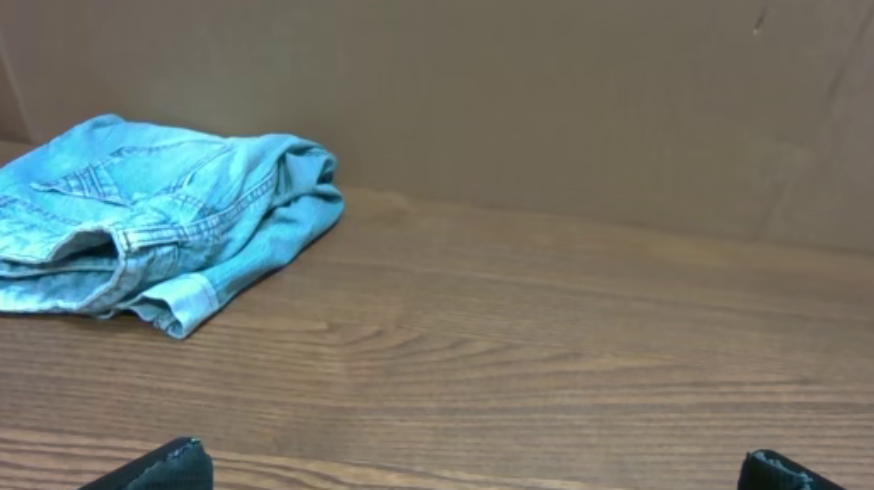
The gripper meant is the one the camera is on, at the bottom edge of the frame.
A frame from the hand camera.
> How far does the TCP still need to travel forward to reach the level of the sky-blue garment at (142,215) (m)? Leave out the unit.
0.262
> What direction, left or right, puts the gripper in line with the sky-blue garment at (142,215)?
left
